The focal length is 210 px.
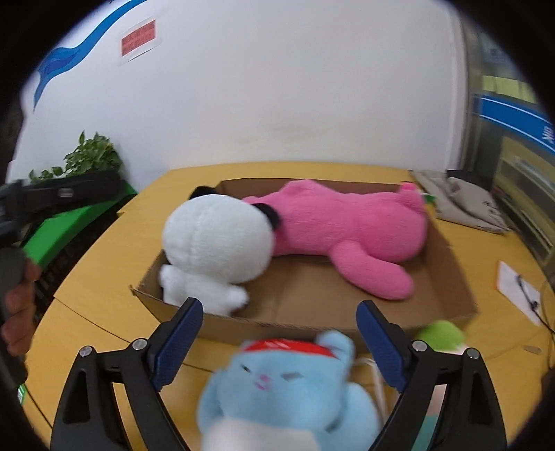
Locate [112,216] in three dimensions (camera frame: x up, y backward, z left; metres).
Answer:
(0.124, -0.901, 0.891)

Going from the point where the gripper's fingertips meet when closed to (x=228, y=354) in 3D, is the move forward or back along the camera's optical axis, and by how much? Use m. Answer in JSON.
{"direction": "forward", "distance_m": 0.115}

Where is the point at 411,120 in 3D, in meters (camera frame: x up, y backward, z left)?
(0.482, -0.647, -0.538)

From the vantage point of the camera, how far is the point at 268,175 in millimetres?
711

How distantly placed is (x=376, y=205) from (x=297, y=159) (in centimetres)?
60.0

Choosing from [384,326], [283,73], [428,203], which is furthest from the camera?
[283,73]

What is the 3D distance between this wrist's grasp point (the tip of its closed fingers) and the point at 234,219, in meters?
0.137

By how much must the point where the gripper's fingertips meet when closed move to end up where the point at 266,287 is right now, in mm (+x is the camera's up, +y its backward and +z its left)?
(-37, -198, 19)

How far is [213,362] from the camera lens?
0.236m

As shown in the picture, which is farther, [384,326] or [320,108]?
[320,108]

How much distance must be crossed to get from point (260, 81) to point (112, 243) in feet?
2.456

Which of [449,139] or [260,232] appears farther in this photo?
[449,139]

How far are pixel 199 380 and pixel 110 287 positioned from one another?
293 millimetres

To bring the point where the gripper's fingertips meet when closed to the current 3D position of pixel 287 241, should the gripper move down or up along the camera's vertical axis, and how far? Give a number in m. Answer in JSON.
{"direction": "up", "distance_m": 0.034}

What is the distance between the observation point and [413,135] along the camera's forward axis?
684 millimetres

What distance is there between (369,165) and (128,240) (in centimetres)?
87.0

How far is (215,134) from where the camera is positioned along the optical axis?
2.638 feet

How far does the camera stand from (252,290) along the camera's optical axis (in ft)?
1.066

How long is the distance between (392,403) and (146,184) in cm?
128.0

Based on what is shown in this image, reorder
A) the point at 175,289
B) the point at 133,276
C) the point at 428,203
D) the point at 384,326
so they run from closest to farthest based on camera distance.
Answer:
the point at 384,326, the point at 175,289, the point at 133,276, the point at 428,203

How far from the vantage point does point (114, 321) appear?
0.276 metres

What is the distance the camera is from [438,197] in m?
0.508

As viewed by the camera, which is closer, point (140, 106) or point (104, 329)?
point (104, 329)

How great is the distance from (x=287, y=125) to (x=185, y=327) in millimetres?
829

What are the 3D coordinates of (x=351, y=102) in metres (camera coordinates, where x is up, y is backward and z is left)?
(0.520, -0.658, -0.278)

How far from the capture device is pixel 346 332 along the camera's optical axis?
183 mm

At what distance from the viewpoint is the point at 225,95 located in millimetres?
694
